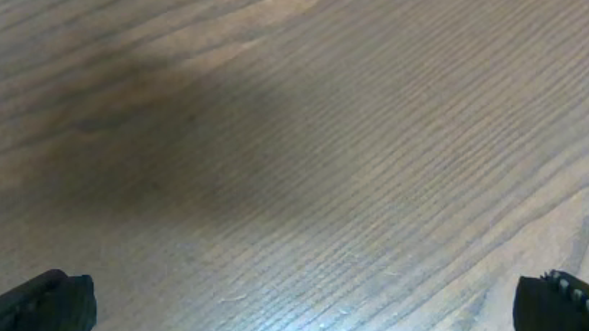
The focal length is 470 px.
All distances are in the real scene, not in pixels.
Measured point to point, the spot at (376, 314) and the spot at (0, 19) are 24.3 centimeters apart.
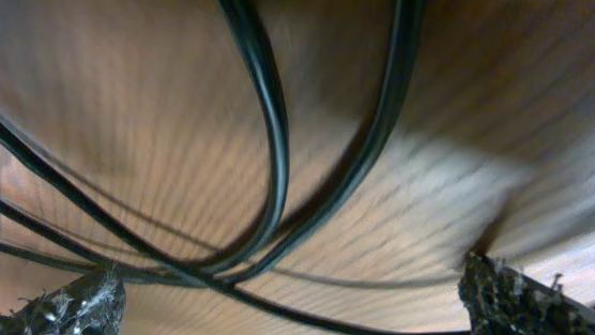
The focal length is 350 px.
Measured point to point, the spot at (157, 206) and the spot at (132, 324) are 18.0 centimeters apart.
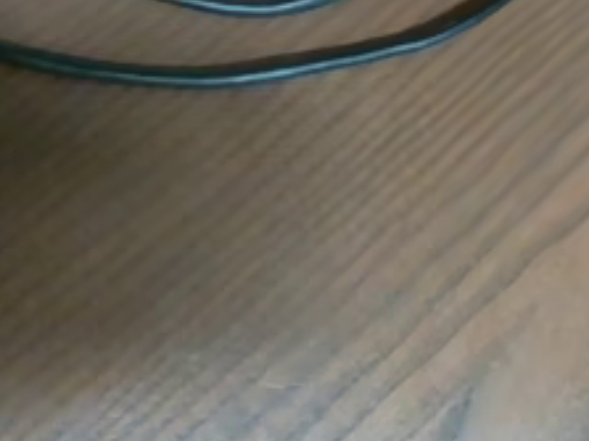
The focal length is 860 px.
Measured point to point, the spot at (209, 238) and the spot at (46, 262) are 3.7 centimeters apart.
